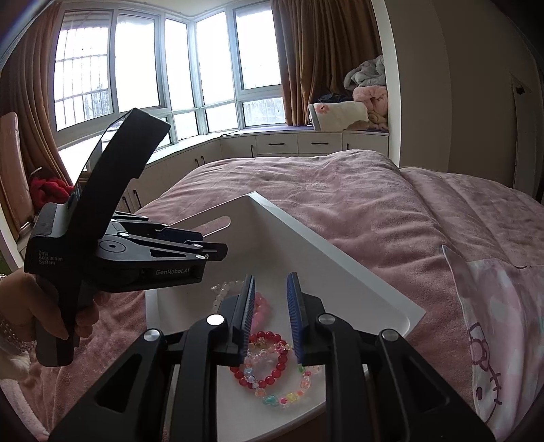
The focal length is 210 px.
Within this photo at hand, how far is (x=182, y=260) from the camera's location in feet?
0.392

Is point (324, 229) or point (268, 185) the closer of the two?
point (324, 229)

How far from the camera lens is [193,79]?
1.992 metres

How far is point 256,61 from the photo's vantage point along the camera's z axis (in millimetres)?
1776

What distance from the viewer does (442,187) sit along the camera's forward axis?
47.0 centimetres

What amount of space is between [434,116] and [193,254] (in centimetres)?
144.4

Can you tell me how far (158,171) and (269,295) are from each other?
1204 mm

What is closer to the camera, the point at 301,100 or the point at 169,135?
the point at 301,100

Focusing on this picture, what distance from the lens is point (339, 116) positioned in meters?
1.333

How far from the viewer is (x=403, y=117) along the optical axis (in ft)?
3.102

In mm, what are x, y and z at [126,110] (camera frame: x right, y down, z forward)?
(-1313, -1048, 1333)

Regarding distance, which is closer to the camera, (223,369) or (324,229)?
(223,369)

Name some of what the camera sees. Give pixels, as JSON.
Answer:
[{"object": "Hello Kitty pillow", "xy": [496, 320]}, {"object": "red bead bracelet", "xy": [269, 374]}, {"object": "multicoloured bead bracelet", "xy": [289, 396]}]

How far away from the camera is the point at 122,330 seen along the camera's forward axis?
0.228 meters

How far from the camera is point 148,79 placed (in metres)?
1.433

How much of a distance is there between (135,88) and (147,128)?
2.138 m

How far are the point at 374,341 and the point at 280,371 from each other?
0.516ft

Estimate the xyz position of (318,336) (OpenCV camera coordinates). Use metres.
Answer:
(0.017, 0.040, 0.067)
